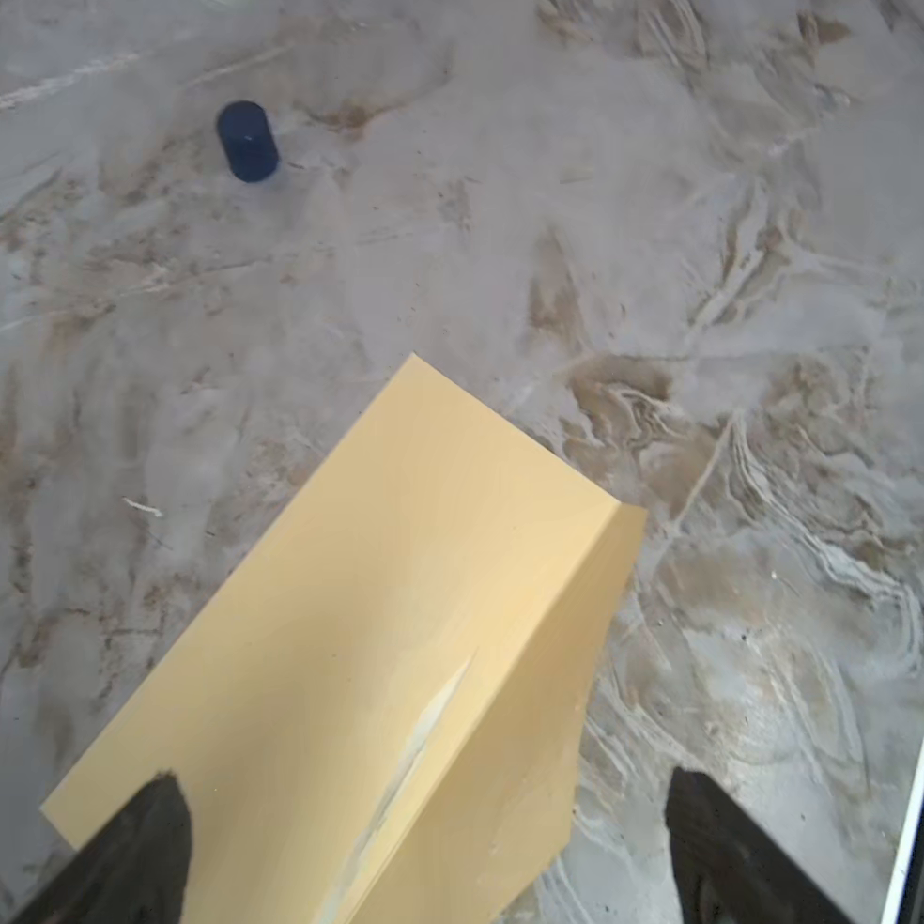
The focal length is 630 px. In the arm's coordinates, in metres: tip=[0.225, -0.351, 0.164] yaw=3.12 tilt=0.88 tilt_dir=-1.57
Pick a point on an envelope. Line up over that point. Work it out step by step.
Envelope: pixel (370, 626)
Going straight down, the gripper lands at: (435, 785)
Error right in the image ≈ -0.024 m
Error up in the image ≈ 0.052 m
Image right, in the arm's axes = (cos(yaw), sin(yaw)) = (cos(3.12), sin(3.12)) = (-1.000, 0.022)
Image up, in the arm's axes = (-sin(yaw), cos(yaw)) = (-0.022, -1.000)
Move = error right × image right + error up × image up = -0.024 × (-1.000, 0.022) + 0.052 × (-0.022, -1.000) = (0.023, -0.053) m
New position = tip + move = (0.225, -0.351) + (0.023, -0.053) = (0.248, -0.404) m
Distance to move = √(0.023² + (-0.053)²) = 0.058 m
Lined up already (within 0.02 m)? 0.058 ≥ 0.02, so no
